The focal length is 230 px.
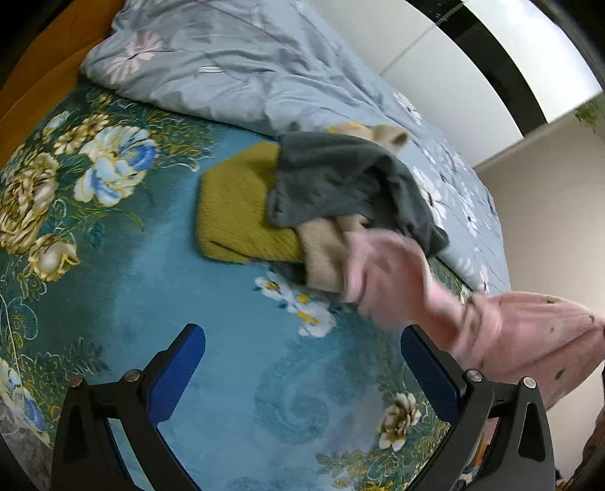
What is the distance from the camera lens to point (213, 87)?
0.432 m

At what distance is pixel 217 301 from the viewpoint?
36.4 centimetres

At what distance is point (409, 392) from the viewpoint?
48.6cm

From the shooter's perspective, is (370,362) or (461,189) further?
(461,189)

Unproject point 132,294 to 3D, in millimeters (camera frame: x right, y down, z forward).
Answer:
(-272, 61, 299)

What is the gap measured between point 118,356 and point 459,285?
3.253 feet

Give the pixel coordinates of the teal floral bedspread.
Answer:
(227,397)

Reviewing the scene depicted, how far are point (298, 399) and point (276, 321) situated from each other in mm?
155

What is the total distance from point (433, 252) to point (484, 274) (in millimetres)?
669

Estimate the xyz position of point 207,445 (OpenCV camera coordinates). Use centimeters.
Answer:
(-15.8, 31.9, 26.9)

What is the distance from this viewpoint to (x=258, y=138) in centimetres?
49.5

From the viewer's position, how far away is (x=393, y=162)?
332 mm

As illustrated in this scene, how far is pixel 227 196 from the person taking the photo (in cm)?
37.7

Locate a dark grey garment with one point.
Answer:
[340,178]

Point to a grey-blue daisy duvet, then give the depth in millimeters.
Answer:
[235,64], 441 millimeters

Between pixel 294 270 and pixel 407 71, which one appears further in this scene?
pixel 407 71

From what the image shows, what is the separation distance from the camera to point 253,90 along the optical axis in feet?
1.546

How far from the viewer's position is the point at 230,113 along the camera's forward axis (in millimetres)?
447

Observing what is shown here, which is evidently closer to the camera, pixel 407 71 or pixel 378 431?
pixel 378 431

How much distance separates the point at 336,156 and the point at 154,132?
405 millimetres
